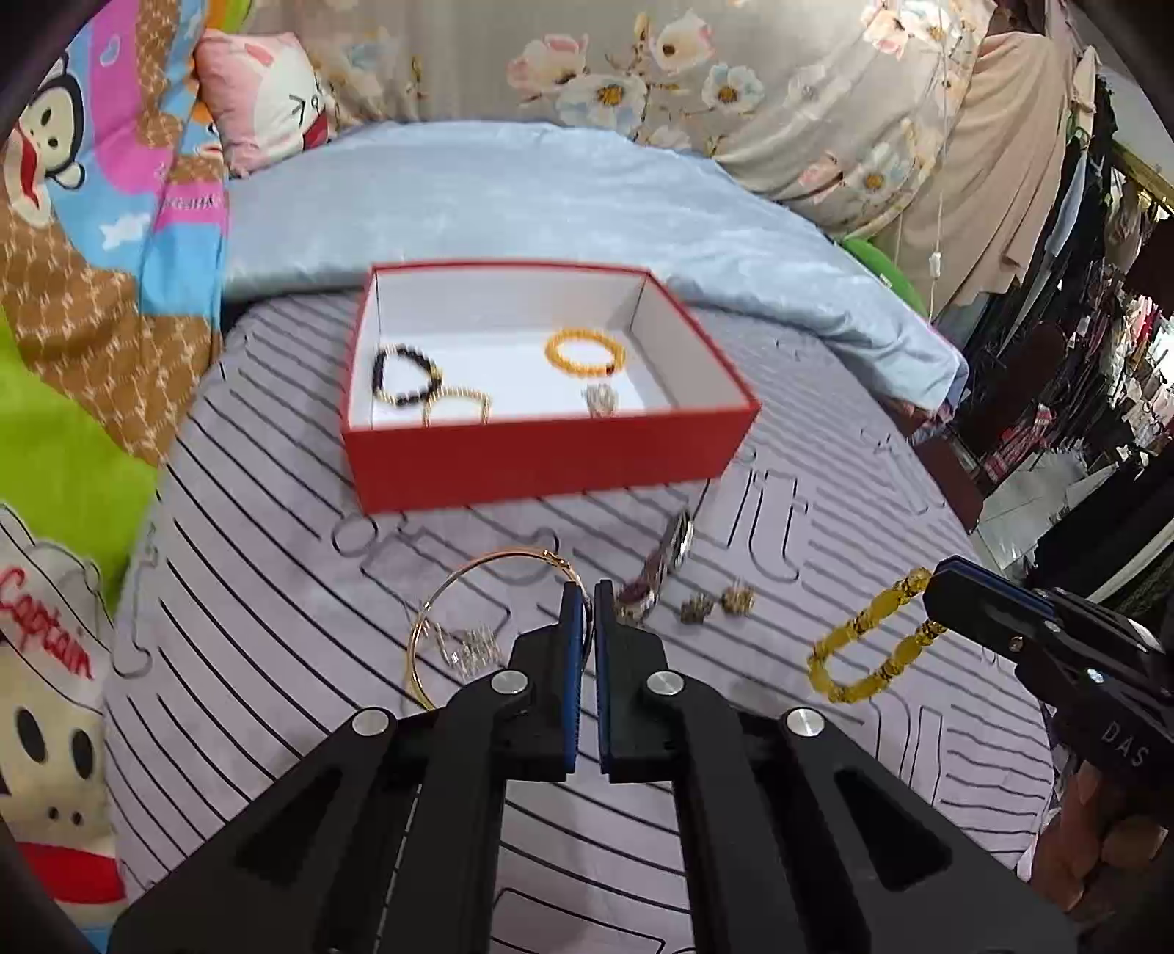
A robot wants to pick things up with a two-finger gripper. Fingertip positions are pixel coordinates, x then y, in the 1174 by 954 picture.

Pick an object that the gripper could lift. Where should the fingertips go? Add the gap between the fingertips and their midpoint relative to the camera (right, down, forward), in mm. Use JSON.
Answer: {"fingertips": [[333, 364], [393, 360]], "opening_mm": 41, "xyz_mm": [-142, -72, 254]}

